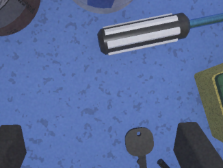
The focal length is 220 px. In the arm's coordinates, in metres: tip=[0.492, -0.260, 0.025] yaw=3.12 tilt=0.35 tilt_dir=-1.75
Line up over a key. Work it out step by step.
Key: pixel (140, 149)
Going straight down, the gripper lands at: (95, 107)
Gap right in the picture ≈ 0.038 m
Gap up in the picture ≈ -0.037 m
Picture right, in the arm's axes = (cos(yaw), sin(yaw)) = (cos(3.12), sin(3.12)) = (-1.000, 0.022)
Picture up, in the arm's axes = (-sin(yaw), cos(yaw)) = (-0.022, -1.000)
Move = gap right × picture right + gap up × picture up = 0.038 × (-1.000, 0.022) + (-0.037) × (-0.022, -1.000) = (-0.037, 0.038) m
Goal = tip + move = (0.492, -0.260) + (-0.037, 0.038) = (0.455, -0.222) m
Length of the move = √((-0.037)² + 0.038²) = 0.053 m
Lined up before the move (within 0.02 m)? 0.053 ≥ 0.02, so no
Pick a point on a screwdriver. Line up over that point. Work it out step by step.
Screwdriver: pixel (162, 29)
Going straight down, the gripper lands at: (95, 107)
Gap right in the picture ≈ 0.050 m
Gap up in the picture ≈ 0.061 m
Picture right, in the arm's axes = (cos(yaw), sin(yaw)) = (cos(3.12), sin(3.12)) = (-1.000, 0.022)
Picture up, in the arm's axes = (-sin(yaw), cos(yaw)) = (-0.022, -1.000)
Move = gap right × picture right + gap up × picture up = 0.050 × (-1.000, 0.022) + 0.061 × (-0.022, -1.000) = (-0.051, -0.060) m
Goal = tip + move = (0.492, -0.260) + (-0.051, -0.060) = (0.441, -0.320) m
Length of the move = √((-0.051)² + (-0.060)²) = 0.079 m
Lined up before the move (within 0.02 m)? 0.079 ≥ 0.02, so no
